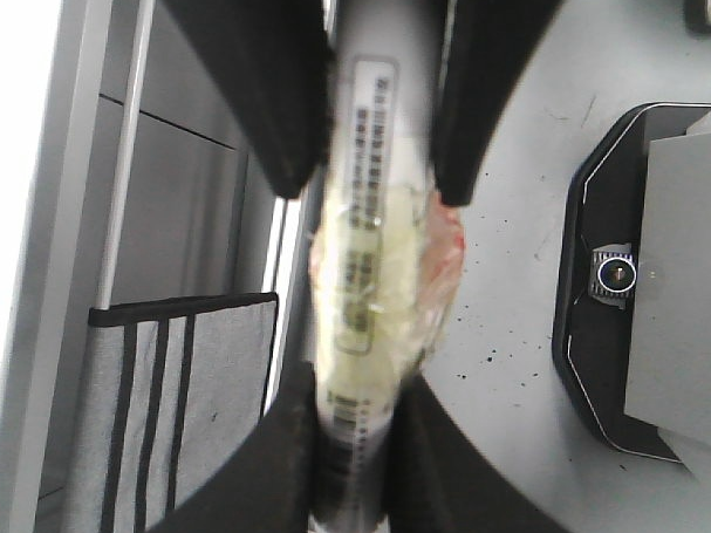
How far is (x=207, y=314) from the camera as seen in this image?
0.51 metres

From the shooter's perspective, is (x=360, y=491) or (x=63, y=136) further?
(x=63, y=136)

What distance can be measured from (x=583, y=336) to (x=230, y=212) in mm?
626

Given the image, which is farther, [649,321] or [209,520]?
[649,321]

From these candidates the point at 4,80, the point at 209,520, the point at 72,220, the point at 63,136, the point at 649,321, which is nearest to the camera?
the point at 209,520

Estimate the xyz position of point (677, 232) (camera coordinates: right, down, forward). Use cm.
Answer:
(38.7, -4.1, 69.9)

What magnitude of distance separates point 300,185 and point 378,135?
1.5 cm

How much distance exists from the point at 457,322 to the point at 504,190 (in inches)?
9.59

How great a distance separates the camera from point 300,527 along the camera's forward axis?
72mm

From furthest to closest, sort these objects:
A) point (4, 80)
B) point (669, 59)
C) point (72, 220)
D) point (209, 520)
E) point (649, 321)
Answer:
point (669, 59) > point (649, 321) > point (72, 220) > point (4, 80) > point (209, 520)

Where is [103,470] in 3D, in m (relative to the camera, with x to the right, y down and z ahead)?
(-0.175, 0.141, 0.412)

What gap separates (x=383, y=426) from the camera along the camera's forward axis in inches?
3.90

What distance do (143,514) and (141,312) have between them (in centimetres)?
16.4

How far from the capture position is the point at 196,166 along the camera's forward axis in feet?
2.93

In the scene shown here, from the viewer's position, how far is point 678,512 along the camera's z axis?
36.33 inches

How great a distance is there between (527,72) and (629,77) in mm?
159

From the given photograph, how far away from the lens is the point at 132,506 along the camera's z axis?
1.469ft

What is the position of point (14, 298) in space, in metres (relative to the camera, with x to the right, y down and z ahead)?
(-0.162, 0.015, 0.279)

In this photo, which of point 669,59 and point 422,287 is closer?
point 422,287

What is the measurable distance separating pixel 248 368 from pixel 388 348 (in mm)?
538

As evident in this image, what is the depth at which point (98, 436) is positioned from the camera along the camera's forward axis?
40.2cm

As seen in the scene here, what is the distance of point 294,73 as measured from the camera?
7.3cm

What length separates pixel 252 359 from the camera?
61.5 centimetres
